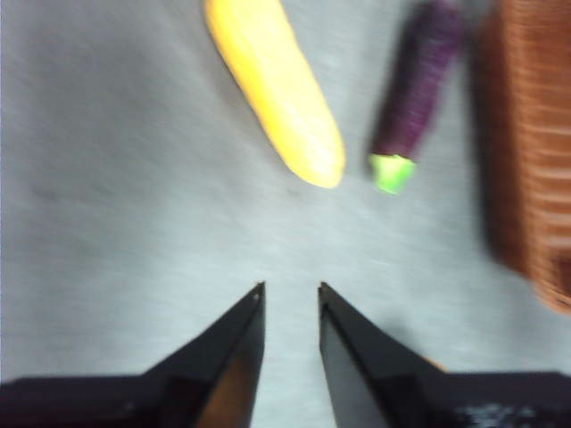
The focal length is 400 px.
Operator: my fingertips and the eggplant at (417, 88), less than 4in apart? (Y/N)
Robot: N.
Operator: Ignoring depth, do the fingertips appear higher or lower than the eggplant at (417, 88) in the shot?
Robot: Lower.
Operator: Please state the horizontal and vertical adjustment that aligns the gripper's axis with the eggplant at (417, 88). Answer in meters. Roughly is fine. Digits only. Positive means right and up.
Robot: [0.09, 0.05]
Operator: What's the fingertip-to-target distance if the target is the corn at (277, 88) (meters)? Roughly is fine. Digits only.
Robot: 0.15
